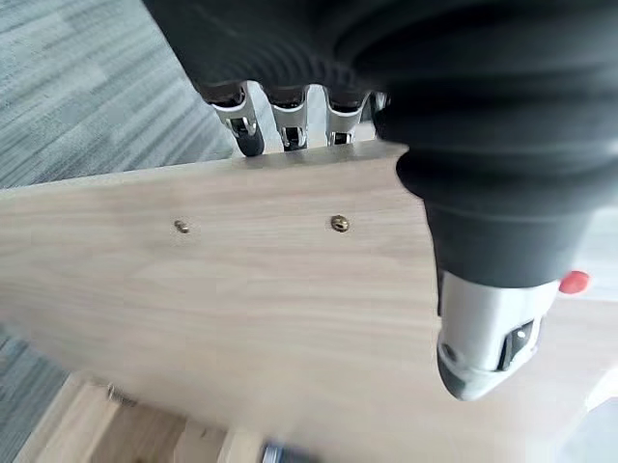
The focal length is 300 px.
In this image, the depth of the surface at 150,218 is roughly 18.4 cm.
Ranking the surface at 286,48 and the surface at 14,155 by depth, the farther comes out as the surface at 14,155.
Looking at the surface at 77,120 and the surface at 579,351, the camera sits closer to the surface at 579,351.
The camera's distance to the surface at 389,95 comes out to 6.2 cm.
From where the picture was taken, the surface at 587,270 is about 13.4 cm away.
